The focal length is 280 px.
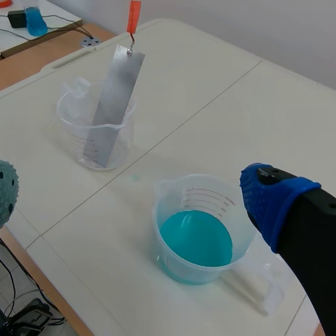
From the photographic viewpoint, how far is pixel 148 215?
0.336m

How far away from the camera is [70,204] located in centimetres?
33.4

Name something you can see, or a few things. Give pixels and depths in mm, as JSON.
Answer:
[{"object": "table", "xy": [262, 113], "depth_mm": 462}]

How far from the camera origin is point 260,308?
0.282 meters

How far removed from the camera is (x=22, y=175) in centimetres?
35.6

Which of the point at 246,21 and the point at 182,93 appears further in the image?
the point at 246,21

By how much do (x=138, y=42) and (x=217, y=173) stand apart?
352 mm

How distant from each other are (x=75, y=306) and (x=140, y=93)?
34.1 centimetres

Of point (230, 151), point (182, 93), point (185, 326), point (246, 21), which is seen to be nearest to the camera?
point (185, 326)

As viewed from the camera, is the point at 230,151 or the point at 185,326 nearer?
the point at 185,326

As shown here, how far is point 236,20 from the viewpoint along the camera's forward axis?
0.686 metres

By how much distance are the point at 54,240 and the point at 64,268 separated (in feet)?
0.120

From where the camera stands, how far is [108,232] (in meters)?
0.316

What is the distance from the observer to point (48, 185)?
1.145 feet

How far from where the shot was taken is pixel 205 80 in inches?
19.86

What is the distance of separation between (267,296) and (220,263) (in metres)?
0.060

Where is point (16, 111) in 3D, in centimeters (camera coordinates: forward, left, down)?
(42.2, 24.0, -9.1)

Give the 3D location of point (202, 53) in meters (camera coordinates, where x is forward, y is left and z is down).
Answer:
(0.559, -0.069, -0.234)
